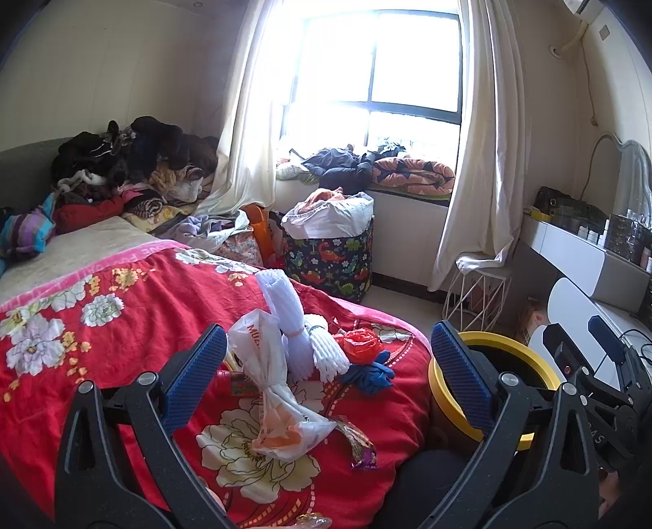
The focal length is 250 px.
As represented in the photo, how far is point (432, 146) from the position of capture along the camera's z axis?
75.67 inches

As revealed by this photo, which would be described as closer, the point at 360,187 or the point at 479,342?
the point at 479,342

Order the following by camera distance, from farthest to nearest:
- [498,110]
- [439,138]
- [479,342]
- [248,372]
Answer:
[439,138], [498,110], [479,342], [248,372]

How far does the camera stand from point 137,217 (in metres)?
1.265

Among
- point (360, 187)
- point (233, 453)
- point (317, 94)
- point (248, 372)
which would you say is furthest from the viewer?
point (317, 94)

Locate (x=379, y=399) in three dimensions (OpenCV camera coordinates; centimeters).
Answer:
(7.2, 18.8, 29.2)

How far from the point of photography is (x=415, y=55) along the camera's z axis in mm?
1682

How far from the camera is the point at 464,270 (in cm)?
118.5

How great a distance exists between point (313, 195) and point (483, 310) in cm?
114.5

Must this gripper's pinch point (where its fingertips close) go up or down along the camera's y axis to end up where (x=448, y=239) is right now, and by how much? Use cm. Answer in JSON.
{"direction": "up", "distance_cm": 14.6}

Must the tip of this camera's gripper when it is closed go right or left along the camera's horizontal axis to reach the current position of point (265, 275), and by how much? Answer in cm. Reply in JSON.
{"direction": "left", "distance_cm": 6.6}

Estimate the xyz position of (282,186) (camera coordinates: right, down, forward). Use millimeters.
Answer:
(-330, -557, 1849)

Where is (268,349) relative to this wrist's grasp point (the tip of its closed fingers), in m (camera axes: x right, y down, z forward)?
(-0.062, 0.063, 0.125)

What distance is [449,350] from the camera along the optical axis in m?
0.092

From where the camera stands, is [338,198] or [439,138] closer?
[338,198]

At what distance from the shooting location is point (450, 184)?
1361mm

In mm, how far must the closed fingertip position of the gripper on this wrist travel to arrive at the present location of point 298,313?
153

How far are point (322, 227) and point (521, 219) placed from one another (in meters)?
1.124

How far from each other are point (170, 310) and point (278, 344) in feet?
0.822

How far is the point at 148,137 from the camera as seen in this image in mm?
1239

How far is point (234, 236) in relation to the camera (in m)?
1.447

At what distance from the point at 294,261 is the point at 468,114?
132.4 cm

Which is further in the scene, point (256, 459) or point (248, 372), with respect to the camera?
point (248, 372)

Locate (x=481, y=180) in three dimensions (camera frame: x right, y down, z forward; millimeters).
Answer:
(857, -430, 1136)

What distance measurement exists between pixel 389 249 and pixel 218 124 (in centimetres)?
182.6

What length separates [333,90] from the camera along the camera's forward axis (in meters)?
2.132

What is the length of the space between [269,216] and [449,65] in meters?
2.173
